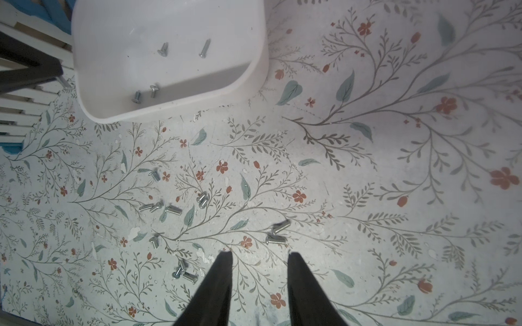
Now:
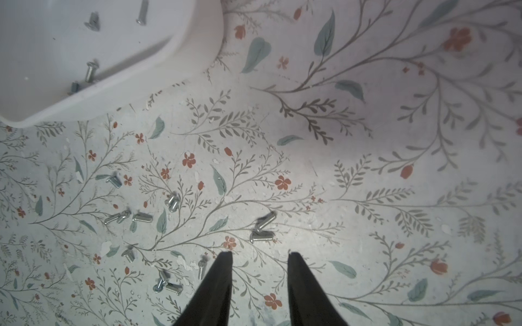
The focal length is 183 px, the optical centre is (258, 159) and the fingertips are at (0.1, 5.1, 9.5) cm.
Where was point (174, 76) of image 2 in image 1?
[226, 102]
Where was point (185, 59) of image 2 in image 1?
[240, 92]
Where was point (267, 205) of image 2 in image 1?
[283, 213]
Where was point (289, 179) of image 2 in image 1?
[305, 194]
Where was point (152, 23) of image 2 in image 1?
[211, 57]
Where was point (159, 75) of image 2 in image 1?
[217, 101]
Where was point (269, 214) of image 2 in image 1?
[284, 222]
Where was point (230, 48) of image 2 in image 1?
[270, 85]
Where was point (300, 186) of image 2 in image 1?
[313, 201]
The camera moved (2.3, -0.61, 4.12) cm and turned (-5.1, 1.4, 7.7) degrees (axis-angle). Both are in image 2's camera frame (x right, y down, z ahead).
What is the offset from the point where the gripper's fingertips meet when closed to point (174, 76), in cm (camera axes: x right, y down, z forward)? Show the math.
Same point in image 1: (226, 102)
Lens distortion: small
With the camera's turn undone = (226, 102) rotated by (5.1, -1.4, -7.7) degrees = (212, 89)
Shift in x = 212 − 174 = 38 px
Pixels from centre = 212 − 258 = -46 px
Depth = (focal length × move right − pixels from centre × move ahead) ÷ shift = (183 × 2.3 − (-46) × 4.12) ÷ 38 = (420.9 − (-189.52)) ÷ 38 = 610.42 ÷ 38 = 16.1 cm
Right of the camera ≈ -7.4 cm
Down from the camera ≈ -6.8 cm
From the fingertips = (right, down, depth) − fingertips = (-7.4, -6.8, 16.1) − (0.1, 5.1, 9.5) = (-7.5, -11.9, 6.6) cm
Between the fingers? no
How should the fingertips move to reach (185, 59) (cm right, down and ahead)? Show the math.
Same point in image 1: (240, 92)
Lens distortion: small
With the camera's turn undone = (240, 92) rotated by (5.1, -1.4, -7.7) degrees = (224, 76)
Shift in x = 224 − 185 = 39 px
Pixels from centre = 224 − 258 = -34 px
Depth = (focal length × move right − pixels from centre × move ahead) ÷ shift = (183 × 2.3 − (-34) × 4.12) ÷ 39 = (420.9 − (-140.08)) ÷ 39 = 560.98 ÷ 39 = 14.4 cm
Right of the camera ≈ -5.8 cm
Down from the camera ≈ -7.4 cm
From the fingertips = (right, down, depth) − fingertips = (-5.8, -7.4, 14.4) − (0.1, 5.1, 9.5) = (-5.9, -12.5, 4.9) cm
Between the fingers? no
